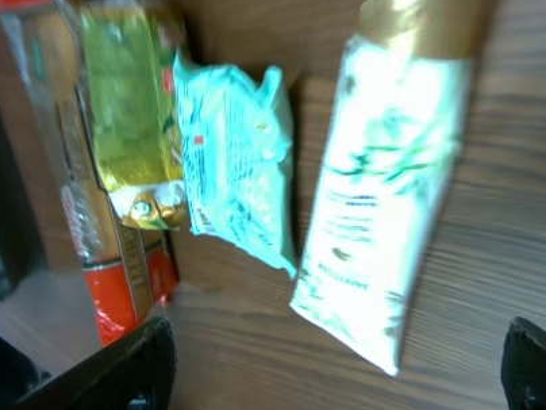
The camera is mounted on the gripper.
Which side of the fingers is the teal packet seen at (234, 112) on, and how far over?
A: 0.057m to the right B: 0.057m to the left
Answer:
B
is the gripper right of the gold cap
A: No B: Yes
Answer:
A
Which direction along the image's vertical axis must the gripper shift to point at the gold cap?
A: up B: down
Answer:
A
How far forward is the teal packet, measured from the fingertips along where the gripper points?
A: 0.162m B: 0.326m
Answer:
A
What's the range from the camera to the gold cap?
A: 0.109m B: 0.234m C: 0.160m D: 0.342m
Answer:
C
